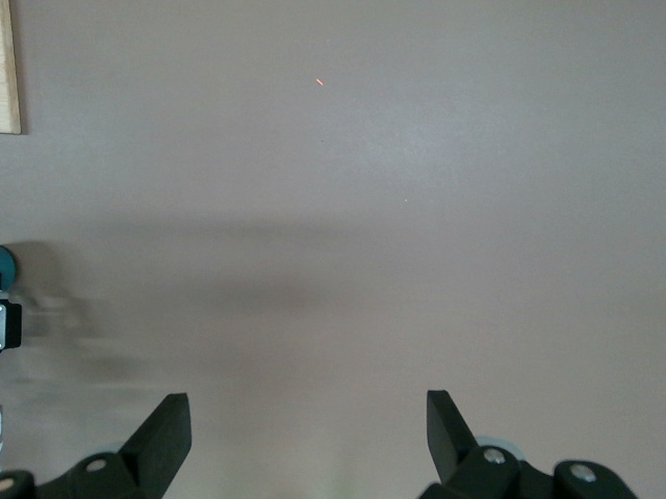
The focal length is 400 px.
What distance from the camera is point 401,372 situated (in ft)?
1.964

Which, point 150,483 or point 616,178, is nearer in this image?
point 150,483

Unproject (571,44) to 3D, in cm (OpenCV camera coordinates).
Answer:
(29.9, -26.3, 50.5)

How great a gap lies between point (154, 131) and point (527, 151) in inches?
19.79

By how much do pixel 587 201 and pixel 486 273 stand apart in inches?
6.50

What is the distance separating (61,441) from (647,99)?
3.248ft

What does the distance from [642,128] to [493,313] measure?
31.0 centimetres

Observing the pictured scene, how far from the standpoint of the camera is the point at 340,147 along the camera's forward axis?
0.541 meters

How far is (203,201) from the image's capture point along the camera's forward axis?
1.843ft

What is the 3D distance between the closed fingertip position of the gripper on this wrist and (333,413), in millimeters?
490

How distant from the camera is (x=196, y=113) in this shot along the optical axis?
54.0 centimetres

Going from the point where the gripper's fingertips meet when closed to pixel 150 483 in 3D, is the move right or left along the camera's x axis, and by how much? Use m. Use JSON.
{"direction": "left", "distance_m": 0.045}

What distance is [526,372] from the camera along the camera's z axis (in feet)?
1.941

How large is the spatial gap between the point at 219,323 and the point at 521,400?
1.532 ft

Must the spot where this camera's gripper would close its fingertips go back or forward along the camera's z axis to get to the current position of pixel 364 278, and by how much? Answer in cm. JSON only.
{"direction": "forward", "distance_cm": 41.0}

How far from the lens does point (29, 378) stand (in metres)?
0.623

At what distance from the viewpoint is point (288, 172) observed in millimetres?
550

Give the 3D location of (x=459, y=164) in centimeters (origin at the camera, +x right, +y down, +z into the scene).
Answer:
(16.6, -11.6, 53.9)

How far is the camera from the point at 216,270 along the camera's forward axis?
1.903 feet

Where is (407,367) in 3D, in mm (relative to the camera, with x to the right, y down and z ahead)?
(107, 173, 597)

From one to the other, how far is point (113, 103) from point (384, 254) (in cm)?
42.3

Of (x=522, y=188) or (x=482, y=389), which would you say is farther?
(x=482, y=389)

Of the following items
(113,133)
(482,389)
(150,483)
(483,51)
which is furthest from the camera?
(482,389)

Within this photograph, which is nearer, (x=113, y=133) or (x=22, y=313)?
(x=113, y=133)

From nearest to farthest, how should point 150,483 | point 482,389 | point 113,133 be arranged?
point 150,483
point 113,133
point 482,389

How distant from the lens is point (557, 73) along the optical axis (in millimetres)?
513

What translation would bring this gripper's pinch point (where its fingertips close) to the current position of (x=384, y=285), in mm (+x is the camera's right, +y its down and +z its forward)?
(80, -11, 411)
